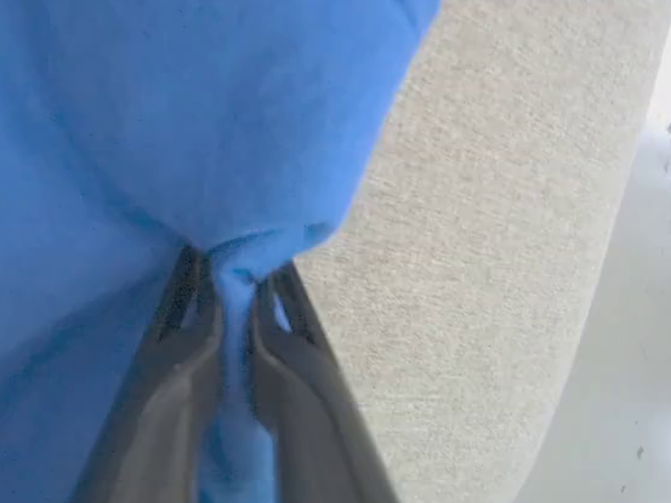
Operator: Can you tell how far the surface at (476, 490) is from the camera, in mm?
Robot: 266 mm
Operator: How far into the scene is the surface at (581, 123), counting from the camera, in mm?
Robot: 248 mm
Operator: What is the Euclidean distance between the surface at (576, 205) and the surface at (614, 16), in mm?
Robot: 74 mm
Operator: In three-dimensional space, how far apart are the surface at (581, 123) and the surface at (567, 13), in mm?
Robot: 43 mm
